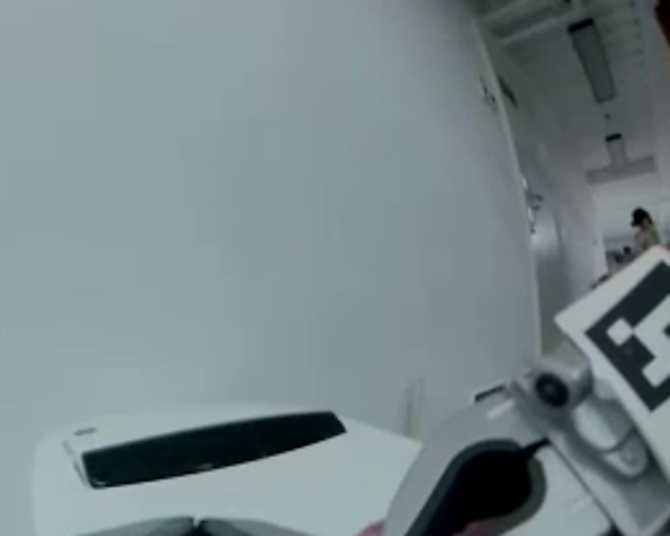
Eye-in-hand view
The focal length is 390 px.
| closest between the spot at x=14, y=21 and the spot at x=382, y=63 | the spot at x=14, y=21 |
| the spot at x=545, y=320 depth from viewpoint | 2.29 metres |
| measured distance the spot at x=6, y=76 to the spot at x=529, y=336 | 2.20 metres |
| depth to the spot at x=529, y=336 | 1.97 metres |
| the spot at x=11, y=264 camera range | 0.38 metres |
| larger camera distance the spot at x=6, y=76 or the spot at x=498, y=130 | the spot at x=498, y=130 |
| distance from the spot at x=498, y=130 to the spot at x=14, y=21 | 2.23 metres |
